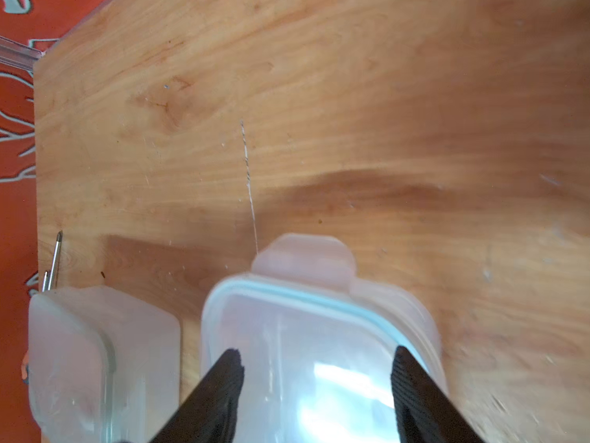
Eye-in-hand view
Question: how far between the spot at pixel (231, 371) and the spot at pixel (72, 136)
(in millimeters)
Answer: 525

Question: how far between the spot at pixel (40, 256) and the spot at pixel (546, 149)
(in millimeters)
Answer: 757

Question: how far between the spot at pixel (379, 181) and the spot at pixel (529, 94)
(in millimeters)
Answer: 89

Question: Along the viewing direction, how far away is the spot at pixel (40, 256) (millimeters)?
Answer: 554

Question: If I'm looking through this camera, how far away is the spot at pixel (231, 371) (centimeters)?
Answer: 9.0

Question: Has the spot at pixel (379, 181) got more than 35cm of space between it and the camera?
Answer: no

